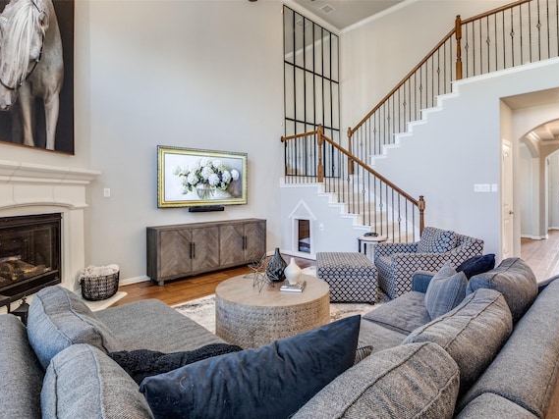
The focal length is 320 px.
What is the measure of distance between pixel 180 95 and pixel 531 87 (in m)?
4.87

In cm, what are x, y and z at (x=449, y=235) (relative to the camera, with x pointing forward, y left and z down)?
(342, -183, 28)

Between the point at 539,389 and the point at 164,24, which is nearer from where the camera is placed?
the point at 539,389

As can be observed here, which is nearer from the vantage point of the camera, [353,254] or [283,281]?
[283,281]

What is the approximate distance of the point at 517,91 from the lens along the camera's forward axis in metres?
4.35

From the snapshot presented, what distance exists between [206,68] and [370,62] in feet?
13.3

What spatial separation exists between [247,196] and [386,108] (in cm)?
376

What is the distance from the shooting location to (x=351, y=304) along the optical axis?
3.33 m

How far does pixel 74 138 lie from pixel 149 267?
1847 millimetres

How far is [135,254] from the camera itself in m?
4.35

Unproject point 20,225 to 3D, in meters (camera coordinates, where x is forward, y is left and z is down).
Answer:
(3.05, 2.48, 0.15)

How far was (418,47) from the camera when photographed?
642 centimetres

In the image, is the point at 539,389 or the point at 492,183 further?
the point at 492,183

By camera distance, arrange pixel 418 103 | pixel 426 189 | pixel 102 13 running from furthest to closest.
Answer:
pixel 418 103
pixel 426 189
pixel 102 13

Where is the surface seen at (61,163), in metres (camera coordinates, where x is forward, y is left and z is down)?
(3.57, 2.44, -0.52)

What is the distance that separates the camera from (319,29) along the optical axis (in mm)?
7328

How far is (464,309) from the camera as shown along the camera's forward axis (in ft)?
3.84

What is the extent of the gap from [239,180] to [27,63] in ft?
9.99

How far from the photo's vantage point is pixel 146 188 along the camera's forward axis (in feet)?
14.6

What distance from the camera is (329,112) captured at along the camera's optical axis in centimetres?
767

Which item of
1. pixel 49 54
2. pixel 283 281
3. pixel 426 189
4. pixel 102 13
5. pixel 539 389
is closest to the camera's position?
pixel 539 389

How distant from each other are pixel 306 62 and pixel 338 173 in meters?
2.60

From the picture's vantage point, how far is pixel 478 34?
5768 mm
